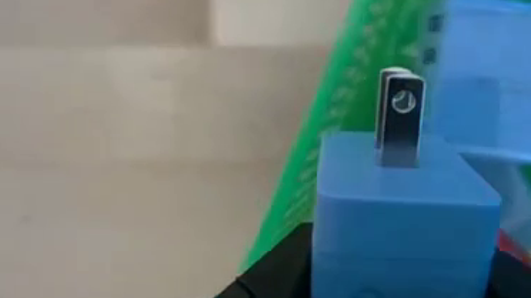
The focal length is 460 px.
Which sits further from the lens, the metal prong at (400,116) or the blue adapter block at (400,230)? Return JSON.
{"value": "metal prong"}

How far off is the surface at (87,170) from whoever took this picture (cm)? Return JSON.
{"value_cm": 21.1}

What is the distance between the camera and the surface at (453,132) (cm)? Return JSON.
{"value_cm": 12.6}

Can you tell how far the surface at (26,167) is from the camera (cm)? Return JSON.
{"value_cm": 21.5}

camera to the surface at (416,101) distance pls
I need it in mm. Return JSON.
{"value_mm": 89}

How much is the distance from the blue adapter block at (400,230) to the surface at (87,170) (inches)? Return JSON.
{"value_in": 6.8}

